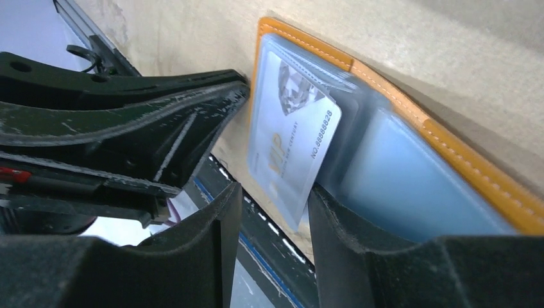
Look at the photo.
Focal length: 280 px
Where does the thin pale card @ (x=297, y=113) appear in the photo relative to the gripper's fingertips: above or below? In the photo, the thin pale card @ (x=297, y=113) is above the gripper's fingertips.
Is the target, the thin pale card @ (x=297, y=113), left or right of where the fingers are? It's right for the thin pale card @ (x=297, y=113).
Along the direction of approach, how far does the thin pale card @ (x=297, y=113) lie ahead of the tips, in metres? Approximately 0.014m.
